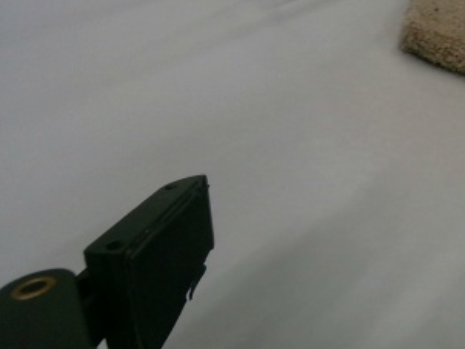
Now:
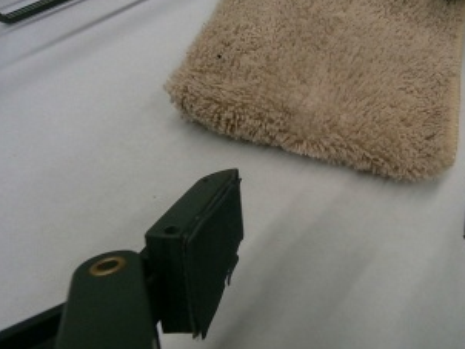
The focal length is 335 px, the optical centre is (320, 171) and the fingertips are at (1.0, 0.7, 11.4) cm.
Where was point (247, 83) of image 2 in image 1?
[456, 28]
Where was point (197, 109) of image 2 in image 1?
[426, 39]
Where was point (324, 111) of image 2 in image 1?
out of view
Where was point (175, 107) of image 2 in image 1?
[406, 37]
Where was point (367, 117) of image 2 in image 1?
out of view
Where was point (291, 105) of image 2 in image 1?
out of view
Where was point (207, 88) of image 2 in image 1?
[433, 26]
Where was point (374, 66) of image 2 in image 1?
out of view
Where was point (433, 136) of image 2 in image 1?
out of view
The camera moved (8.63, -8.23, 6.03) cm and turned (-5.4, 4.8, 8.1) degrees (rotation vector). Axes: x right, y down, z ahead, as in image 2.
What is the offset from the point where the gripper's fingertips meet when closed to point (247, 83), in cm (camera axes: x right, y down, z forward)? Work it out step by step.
Same point in image 1: (456, 28)
Lens distortion: small
Corrected for the turn = (456, 28) rotated by (5.4, -4.8, -8.1) degrees = (406, -23)
Shift in x = 406 - 247 = 159 px
Pixels from centre = 406 - 320 = 86 px
Depth = (focal length × move right - pixels from centre × move ahead) / shift = (335 × 8.63 - 86 × 6.03) / 159 = (2891.05 - 518.58) / 159 = 2372.47 / 159 = 14.9 cm
Right of the camera = (x - centre x) × depth / focal length = (247 - 320) × 14.9 / 335 = -3.2 cm
Down from the camera = (y - centre y) × depth / focal length = (83 - 171) × 14.9 / 335 = -3.9 cm
From the fingertips = (right, down, depth) - fingertips = (-3.2, -3.9, 14.9) - (1.0, 0.7, 11.4) = (-4.2, -4.6, 3.5) cm
Would the fingertips close on that exact spot? no
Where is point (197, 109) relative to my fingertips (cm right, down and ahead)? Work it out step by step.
Same point in image 1: (426, 39)
Lens distortion: small
Corrected for the turn = (426, 39) rotated by (5.4, -4.8, -8.1) degrees = (378, -8)
Shift in x = 378 - 197 = 181 px
Pixels from centre = 378 - 320 = 58 px
Depth = (focal length × move right - pixels from centre × move ahead) / shift = (335 × 8.63 - 58 × 6.03) / 181 = (2891.05 - 349.74) / 181 = 2541.31 / 181 = 14.0 cm
Right of the camera = (x - centre x) × depth / focal length = (197 - 320) × 14.0 / 335 = -5.1 cm
Down from the camera = (y - centre y) × depth / focal length = (109 - 171) × 14.0 / 335 = -2.6 cm
From the fingertips = (right, down, depth) - fingertips = (-5.1, -2.6, 14.0) - (1.0, 0.7, 11.4) = (-6.1, -3.3, 2.6) cm
Would the fingertips close on that exact spot? no
